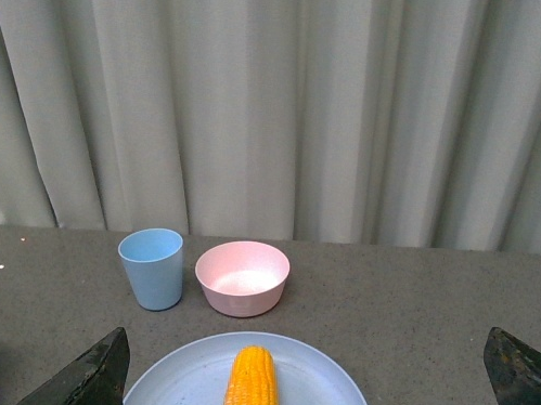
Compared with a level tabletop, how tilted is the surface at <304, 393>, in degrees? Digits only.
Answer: 6
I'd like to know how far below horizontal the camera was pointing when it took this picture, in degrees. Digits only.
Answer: 25
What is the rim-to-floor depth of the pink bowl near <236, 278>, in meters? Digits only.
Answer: 0.04
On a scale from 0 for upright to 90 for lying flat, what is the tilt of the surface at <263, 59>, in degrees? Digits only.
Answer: 3
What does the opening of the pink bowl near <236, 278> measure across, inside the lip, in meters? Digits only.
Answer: 0.12
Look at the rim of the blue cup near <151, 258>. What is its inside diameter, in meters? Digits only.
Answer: 0.07
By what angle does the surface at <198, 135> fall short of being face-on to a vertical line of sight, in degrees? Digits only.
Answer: 86
